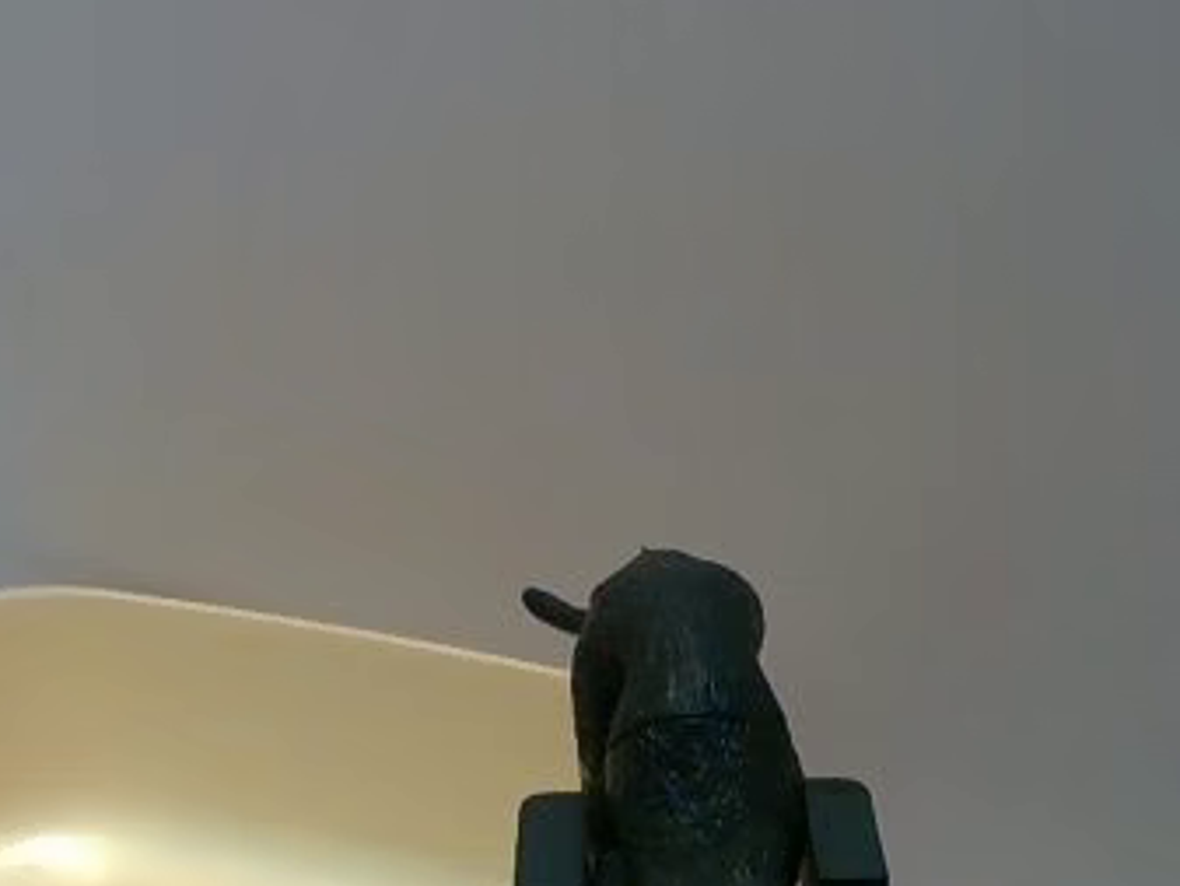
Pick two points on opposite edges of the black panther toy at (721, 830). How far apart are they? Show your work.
True size: about 2.5 cm
Edges: (598, 851), (802, 818)
Size in the image = sqrt((802 - 598)^2 + (851 - 818)^2) = 207 px
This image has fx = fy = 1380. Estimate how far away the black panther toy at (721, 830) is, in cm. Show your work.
Distance = focal length * true size / size in the image = 1380 * 2.5 / 207 = 16.7 cm
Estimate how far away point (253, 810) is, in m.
0.381
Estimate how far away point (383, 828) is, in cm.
37.5
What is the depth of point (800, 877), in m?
0.163
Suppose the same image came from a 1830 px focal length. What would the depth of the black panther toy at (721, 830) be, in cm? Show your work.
Distance = focal length * true size / size in the image = 1830 * 2.5 / 207 = 22.1 cm
